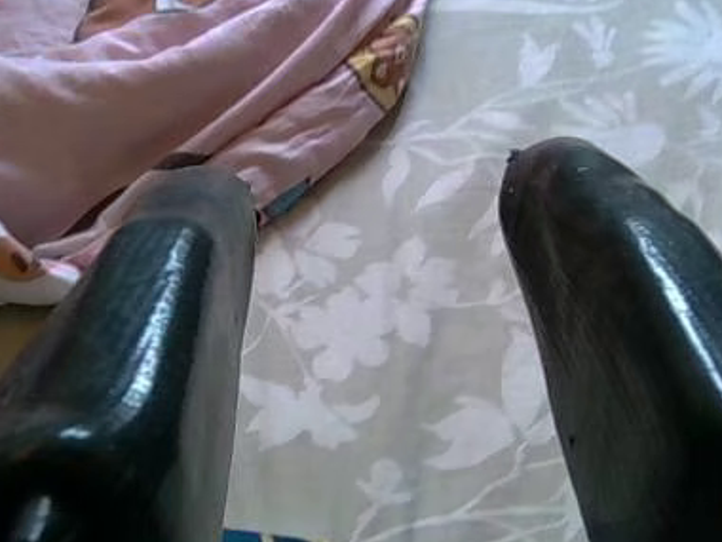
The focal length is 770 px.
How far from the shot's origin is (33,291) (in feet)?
1.304

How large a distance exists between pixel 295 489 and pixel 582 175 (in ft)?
1.000

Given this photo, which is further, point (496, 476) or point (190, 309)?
point (496, 476)

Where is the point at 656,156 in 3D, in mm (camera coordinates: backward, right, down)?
(-451, 176, -68)

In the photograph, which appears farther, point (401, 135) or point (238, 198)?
point (401, 135)

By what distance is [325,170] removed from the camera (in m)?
0.456

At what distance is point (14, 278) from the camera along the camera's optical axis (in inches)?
15.46

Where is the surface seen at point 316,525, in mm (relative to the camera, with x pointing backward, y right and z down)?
(-349, -20, 115)

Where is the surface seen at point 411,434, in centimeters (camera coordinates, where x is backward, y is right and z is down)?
(-37.0, 2.4, 7.9)

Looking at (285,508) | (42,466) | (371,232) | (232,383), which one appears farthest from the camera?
(371,232)

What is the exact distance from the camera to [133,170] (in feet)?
1.413

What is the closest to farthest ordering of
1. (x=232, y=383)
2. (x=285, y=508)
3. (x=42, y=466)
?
(x=42, y=466)
(x=232, y=383)
(x=285, y=508)

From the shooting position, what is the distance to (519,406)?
0.374m

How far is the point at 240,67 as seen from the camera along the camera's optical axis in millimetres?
435

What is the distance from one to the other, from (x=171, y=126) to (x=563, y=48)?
0.863ft

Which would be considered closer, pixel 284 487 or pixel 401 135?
pixel 284 487

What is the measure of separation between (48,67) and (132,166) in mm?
68

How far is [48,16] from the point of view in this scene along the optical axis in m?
0.551

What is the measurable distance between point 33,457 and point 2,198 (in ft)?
1.282

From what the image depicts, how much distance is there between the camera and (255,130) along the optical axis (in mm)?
441

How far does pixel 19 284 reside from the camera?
394 millimetres

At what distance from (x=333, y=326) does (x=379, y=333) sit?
0.025m

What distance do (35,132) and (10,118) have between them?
0.55 inches
